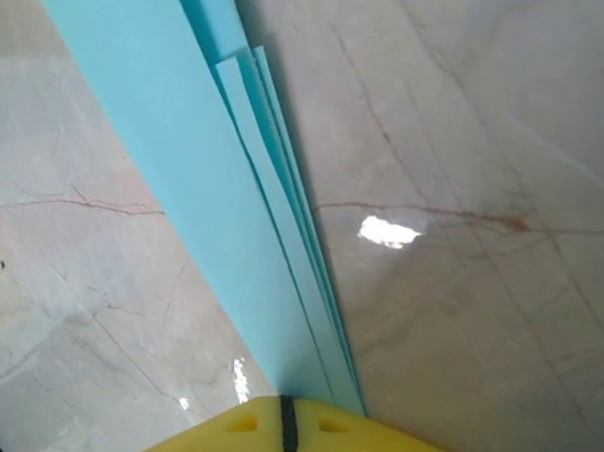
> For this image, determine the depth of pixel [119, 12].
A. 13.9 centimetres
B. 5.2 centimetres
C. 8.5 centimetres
C
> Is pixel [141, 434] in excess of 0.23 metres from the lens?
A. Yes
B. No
B
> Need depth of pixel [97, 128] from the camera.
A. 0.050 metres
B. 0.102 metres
B
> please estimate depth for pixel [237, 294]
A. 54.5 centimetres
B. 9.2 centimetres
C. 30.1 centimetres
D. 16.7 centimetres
B
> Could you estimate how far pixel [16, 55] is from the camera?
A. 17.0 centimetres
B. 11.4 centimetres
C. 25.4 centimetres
B
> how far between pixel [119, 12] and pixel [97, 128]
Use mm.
26 millimetres.
